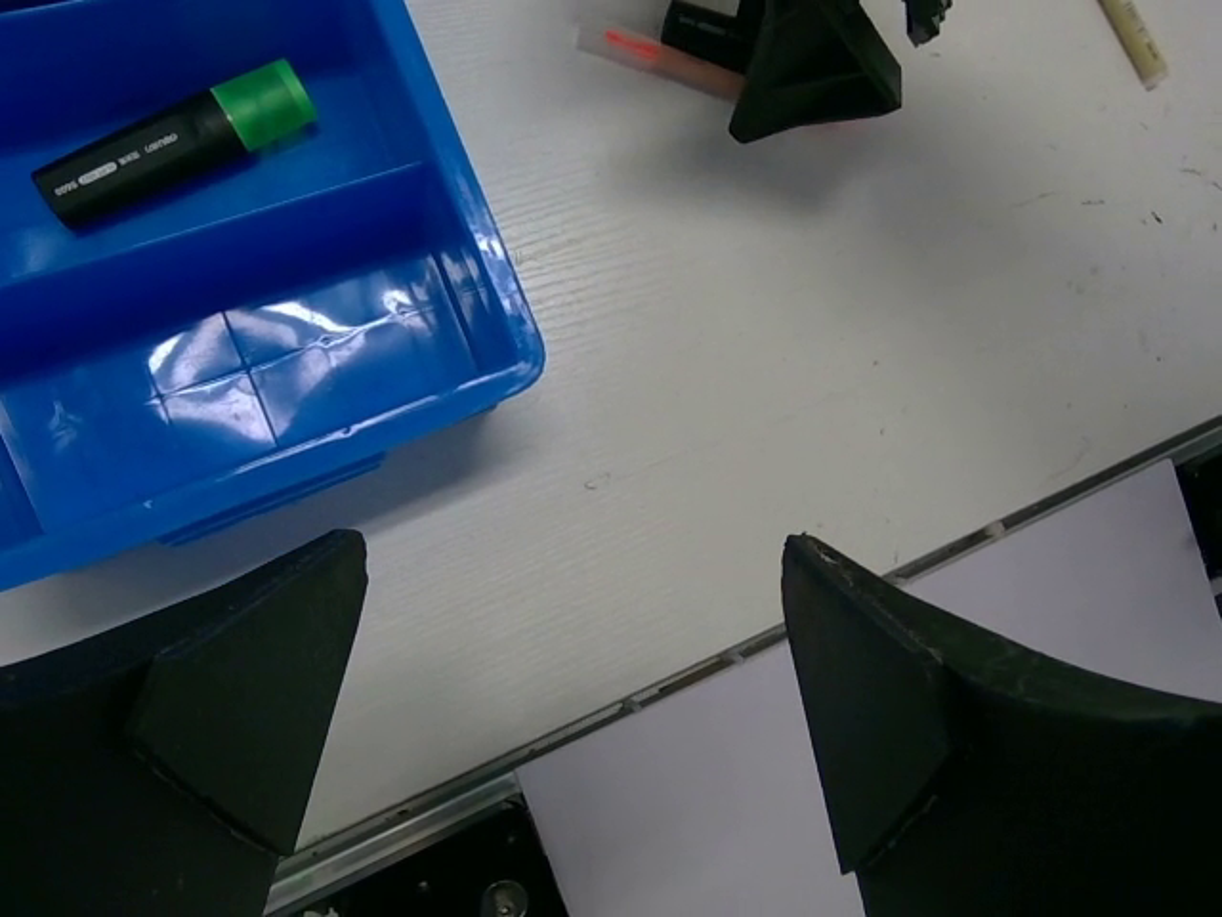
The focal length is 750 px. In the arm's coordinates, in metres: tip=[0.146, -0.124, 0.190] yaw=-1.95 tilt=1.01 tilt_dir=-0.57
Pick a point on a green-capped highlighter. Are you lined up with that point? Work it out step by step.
Green-capped highlighter: pixel (172, 138)
Going straight down, the gripper lands at: (465, 543)
Offset right in the image ≈ -0.117 m
Offset up in the image ≈ 0.154 m
Image right, in the arm's axes = (cos(yaw), sin(yaw)) = (cos(-1.95), sin(-1.95)) = (-0.370, -0.929)
Image up, in the arm's axes = (-sin(yaw), cos(yaw)) = (0.929, -0.370)
Move = offset right · image right + offset up · image up = -0.117 · (-0.370, -0.929) + 0.154 · (0.929, -0.370) = (0.186, 0.052) m
Goal = tip + move = (0.146, -0.124) + (0.186, 0.052) = (0.332, -0.072) m
Distance to move = √(0.186² + 0.052²) = 0.193 m
Lined up (within 0.02 m)? 0.193 ≥ 0.02, so no
